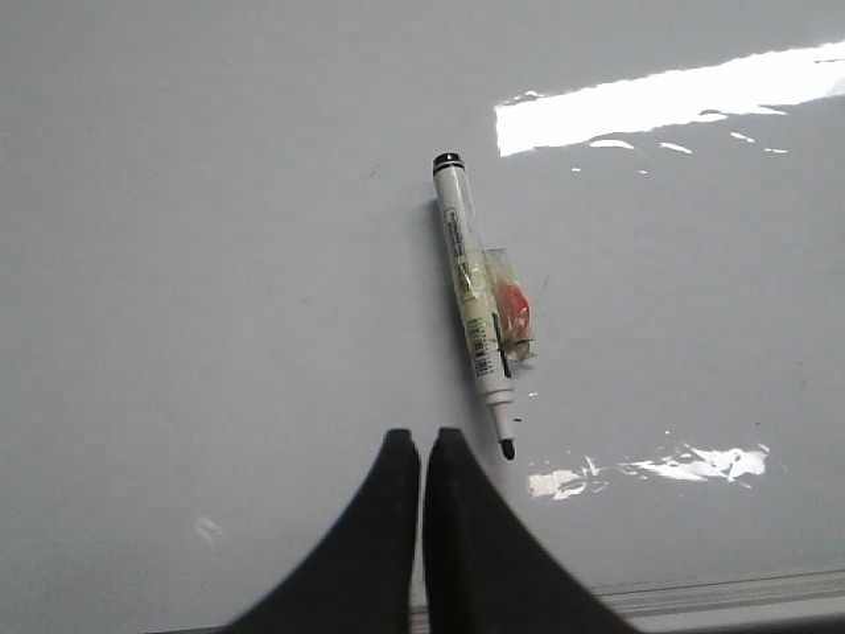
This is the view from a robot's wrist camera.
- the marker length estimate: 0.13 metres
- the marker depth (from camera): 0.27 metres
